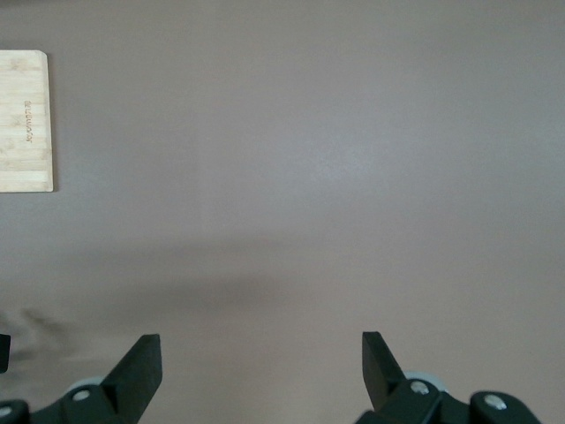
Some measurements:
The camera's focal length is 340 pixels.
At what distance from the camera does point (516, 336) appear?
0.618 m
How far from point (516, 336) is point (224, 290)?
0.539 m
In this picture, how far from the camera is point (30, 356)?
0.621 m
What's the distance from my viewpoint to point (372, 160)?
0.600 m
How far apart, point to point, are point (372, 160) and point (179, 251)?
0.379 m
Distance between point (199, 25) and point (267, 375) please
0.635 m
